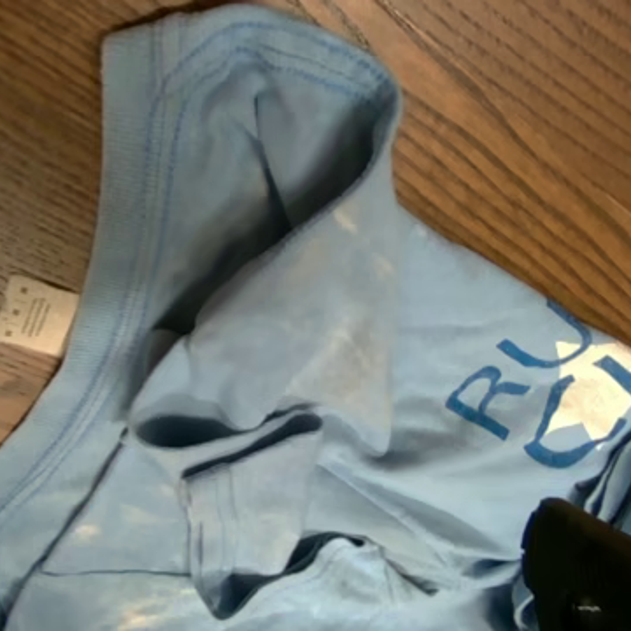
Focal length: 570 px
Prompt: Is the fabric @ <325, 404> further left than the gripper is? Write 1 for yes and 0 for no.
Response: 0

Prompt: Along the approach vector, what's the offset from the TCP to the fabric @ <325, 404>? Tell me briefly.
Response: Roughly 0.100 metres ahead of the tips.

